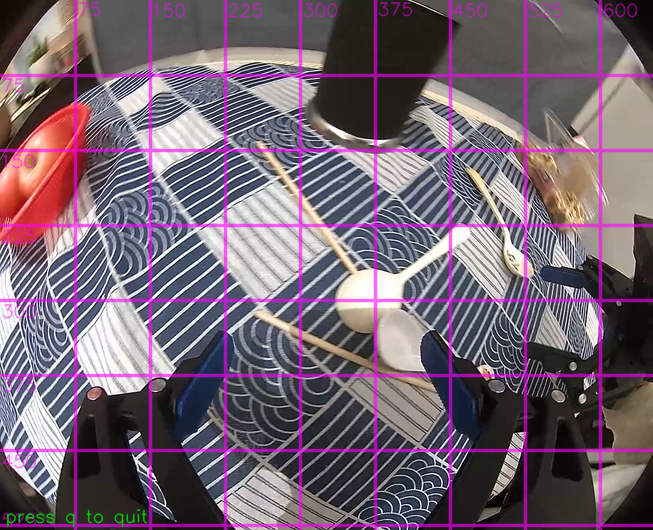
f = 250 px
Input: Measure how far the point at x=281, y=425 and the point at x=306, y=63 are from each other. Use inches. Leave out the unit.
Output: 18.1
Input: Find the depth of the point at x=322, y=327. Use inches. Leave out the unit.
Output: 7.5
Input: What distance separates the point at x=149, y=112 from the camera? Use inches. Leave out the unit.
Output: 8.2
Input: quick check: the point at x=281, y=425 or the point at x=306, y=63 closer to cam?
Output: point at x=281, y=425
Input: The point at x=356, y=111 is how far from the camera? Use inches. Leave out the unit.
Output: 7.8
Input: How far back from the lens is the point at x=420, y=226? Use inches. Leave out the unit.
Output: 9.7
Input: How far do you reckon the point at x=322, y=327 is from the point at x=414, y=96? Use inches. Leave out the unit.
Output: 8.8
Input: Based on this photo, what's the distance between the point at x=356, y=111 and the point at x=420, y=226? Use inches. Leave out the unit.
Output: 5.3
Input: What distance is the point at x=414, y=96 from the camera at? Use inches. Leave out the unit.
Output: 7.2
